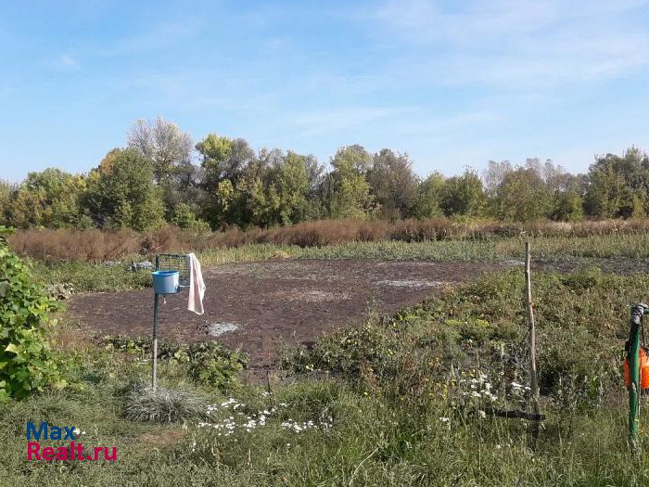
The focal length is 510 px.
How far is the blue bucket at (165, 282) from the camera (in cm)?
443.8
